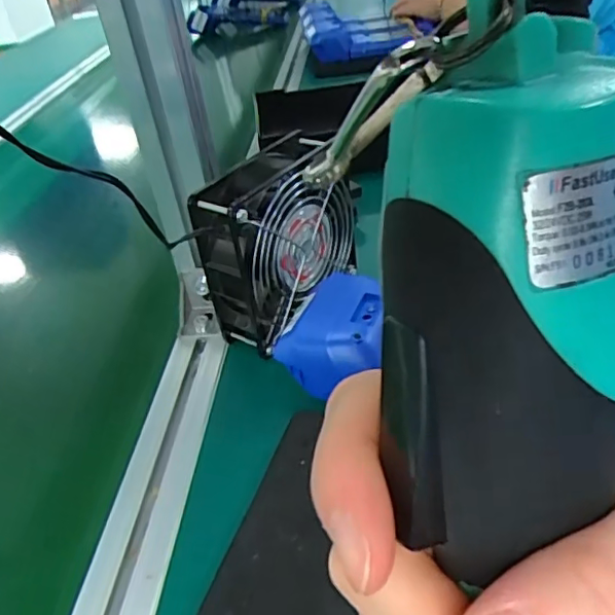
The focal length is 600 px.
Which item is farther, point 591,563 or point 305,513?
point 305,513

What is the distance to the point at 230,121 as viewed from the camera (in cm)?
206.6

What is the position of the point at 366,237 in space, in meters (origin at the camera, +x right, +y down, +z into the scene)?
(0.052, -0.062, 0.530)

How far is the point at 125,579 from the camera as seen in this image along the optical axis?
321mm

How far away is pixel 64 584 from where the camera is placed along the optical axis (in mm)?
884

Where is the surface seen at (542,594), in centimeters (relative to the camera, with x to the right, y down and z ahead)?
(3.8, 4.6, 9.7)

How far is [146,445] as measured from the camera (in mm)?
409

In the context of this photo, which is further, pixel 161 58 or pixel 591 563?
pixel 161 58

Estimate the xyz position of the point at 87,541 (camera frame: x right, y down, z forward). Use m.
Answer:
(-0.341, 0.364, 0.931)

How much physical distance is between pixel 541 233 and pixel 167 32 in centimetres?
33.7

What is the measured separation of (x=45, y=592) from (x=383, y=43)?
0.942 metres

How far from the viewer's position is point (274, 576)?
27.9 cm

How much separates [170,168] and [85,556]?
0.750 metres

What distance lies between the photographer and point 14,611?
2.669 feet

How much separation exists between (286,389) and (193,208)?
0.421ft

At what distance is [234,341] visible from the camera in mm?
430

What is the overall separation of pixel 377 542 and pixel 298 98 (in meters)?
0.667

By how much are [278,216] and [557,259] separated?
32.7cm

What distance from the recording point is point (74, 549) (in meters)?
0.915

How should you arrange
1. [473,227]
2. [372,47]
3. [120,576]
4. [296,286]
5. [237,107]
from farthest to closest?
[237,107] → [372,47] → [296,286] → [120,576] → [473,227]

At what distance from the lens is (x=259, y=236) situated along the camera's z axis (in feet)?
1.217

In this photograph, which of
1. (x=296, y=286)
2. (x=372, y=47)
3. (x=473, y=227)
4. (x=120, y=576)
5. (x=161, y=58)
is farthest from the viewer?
(x=372, y=47)

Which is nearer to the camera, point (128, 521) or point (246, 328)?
point (128, 521)
